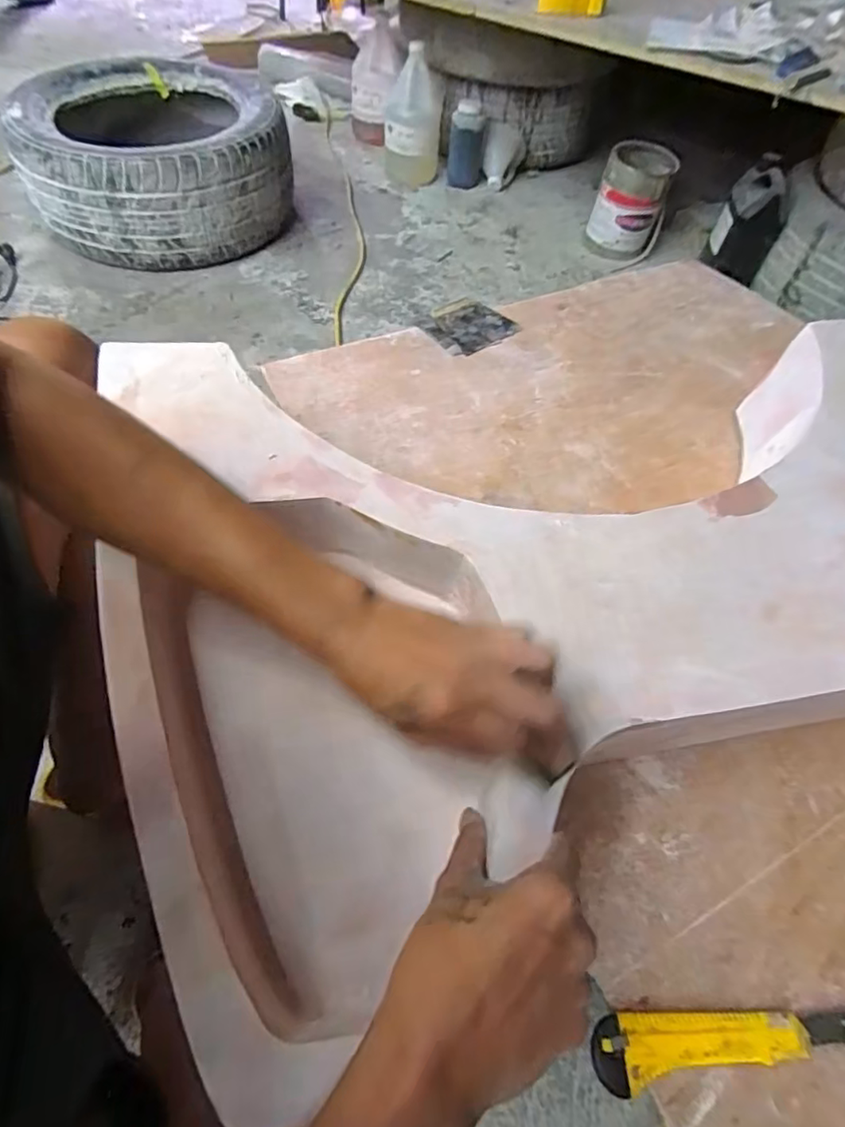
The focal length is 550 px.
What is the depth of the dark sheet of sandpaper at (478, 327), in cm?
78.4
